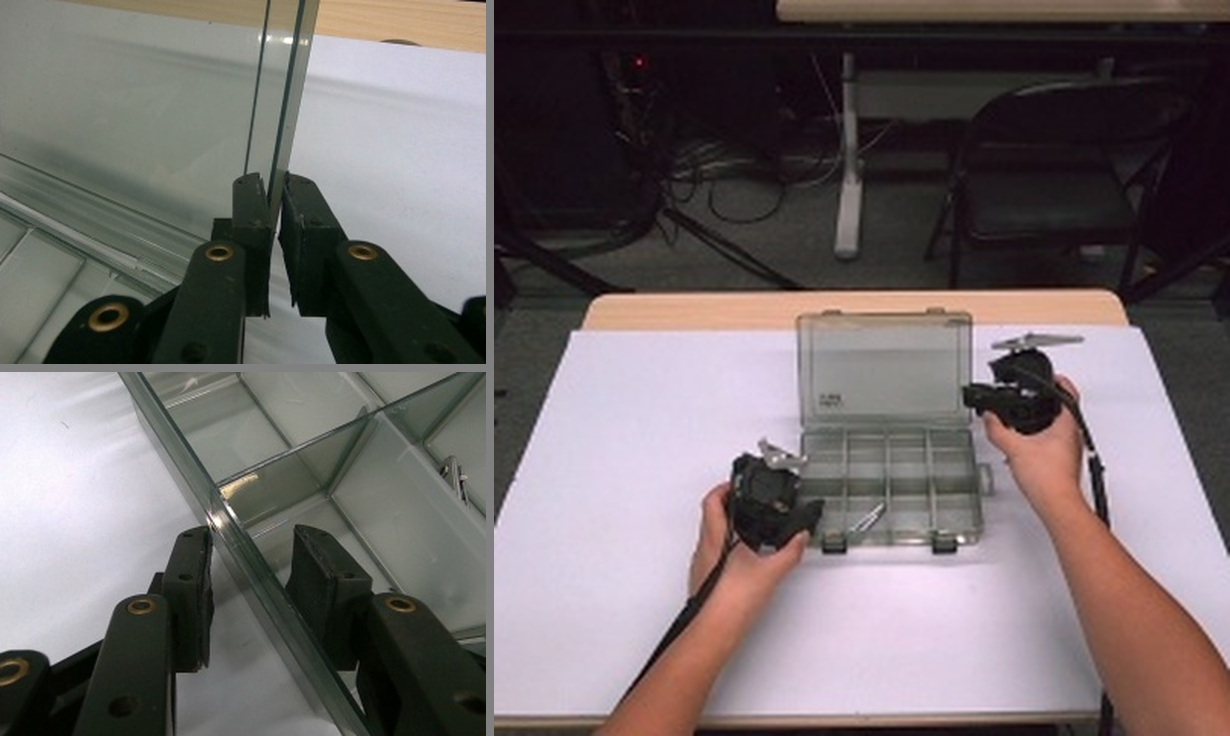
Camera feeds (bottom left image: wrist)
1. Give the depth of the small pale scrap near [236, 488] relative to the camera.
The small pale scrap near [236, 488] sits about 8cm away.
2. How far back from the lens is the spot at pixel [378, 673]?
That's 6cm.
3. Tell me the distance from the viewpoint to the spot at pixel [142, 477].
Somewhere near 12cm.
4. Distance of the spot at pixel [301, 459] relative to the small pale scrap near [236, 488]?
I'd say 2cm.
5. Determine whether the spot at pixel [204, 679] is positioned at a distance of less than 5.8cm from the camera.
Nope.
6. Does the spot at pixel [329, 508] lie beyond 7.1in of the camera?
Nope.
